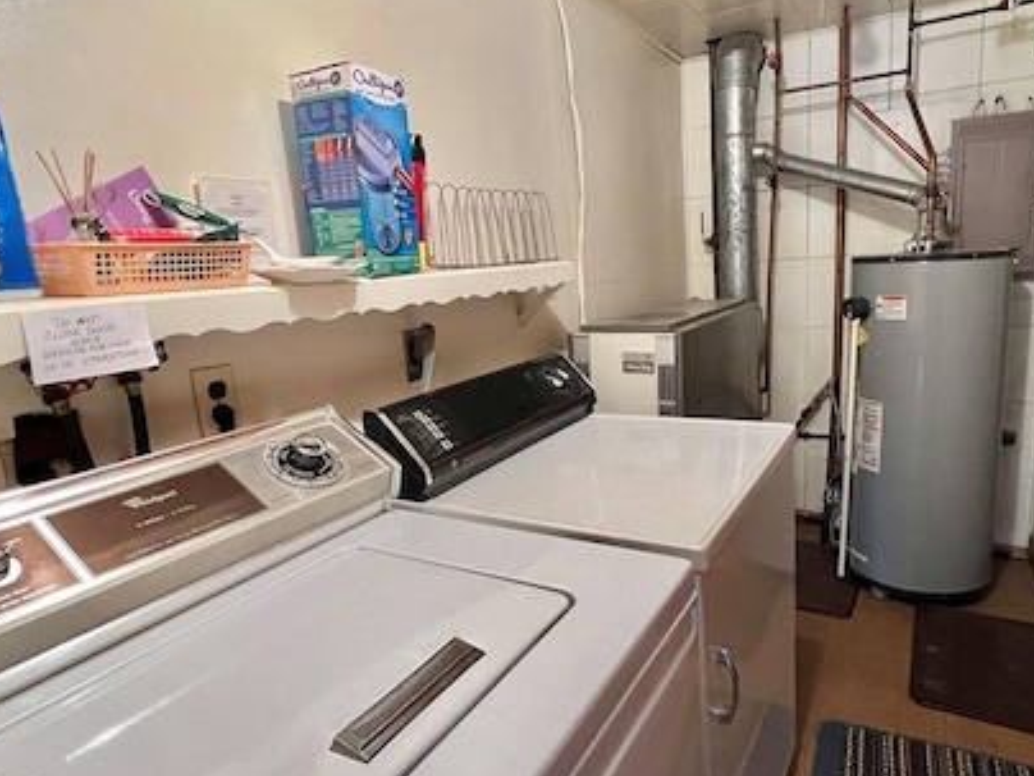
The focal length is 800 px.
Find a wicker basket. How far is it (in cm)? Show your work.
Pixel: (139, 267)
Opposite edges: (37, 270), (249, 265)
Apparent size = sqrt((249 - 37)^2 + (270 - 265)^2) = 212 px
Real size ≈ 23.0 cm
Depth = focal length * real size / apparent size = 800 * 23.0 / 212 = 86.8 cm
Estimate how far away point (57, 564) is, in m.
0.818
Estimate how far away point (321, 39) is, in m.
1.283
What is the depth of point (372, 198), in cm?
115.0
